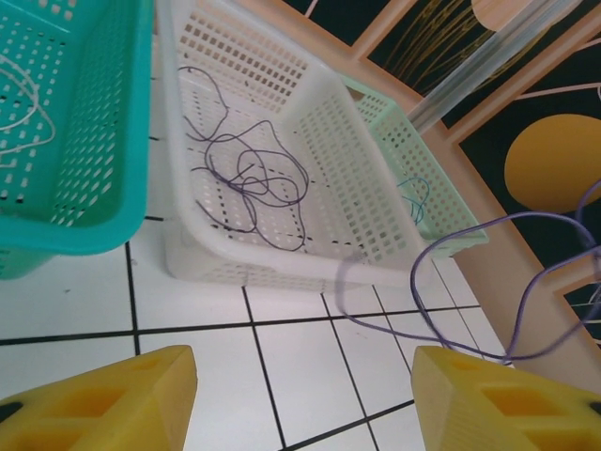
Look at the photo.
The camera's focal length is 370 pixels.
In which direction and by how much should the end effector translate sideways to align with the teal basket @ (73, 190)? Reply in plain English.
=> To line the gripper up with the teal basket @ (73, 190), it needs to move 0.147 m to the left.
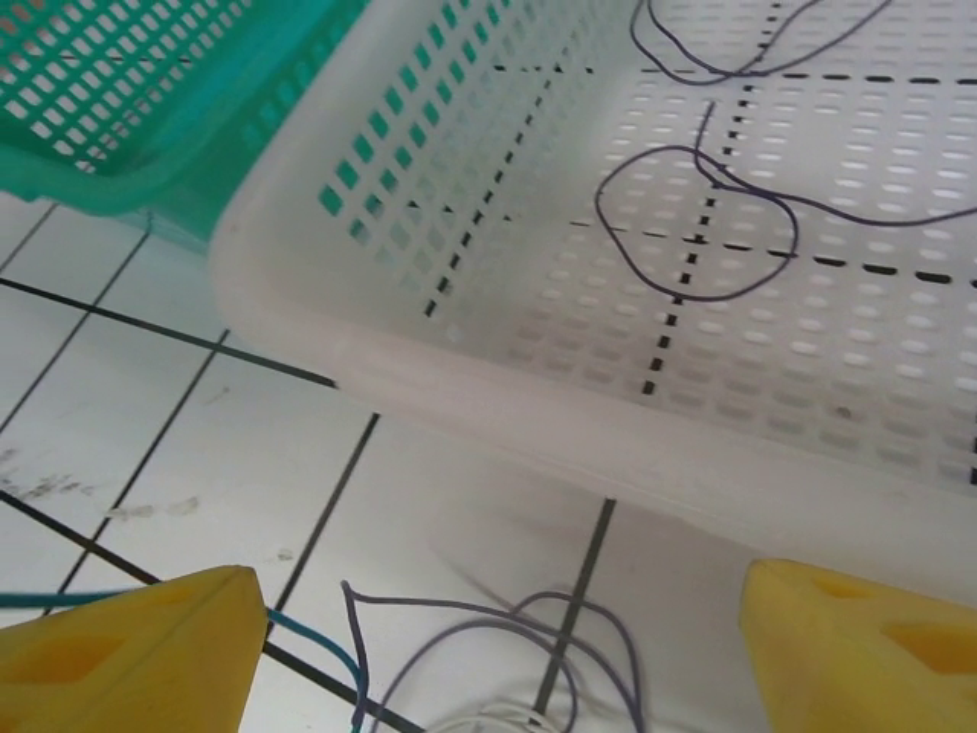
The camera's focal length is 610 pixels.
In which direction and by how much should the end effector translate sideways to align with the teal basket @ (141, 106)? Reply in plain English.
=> To line the gripper up with the teal basket @ (141, 106), it needs to move 0.223 m to the left.
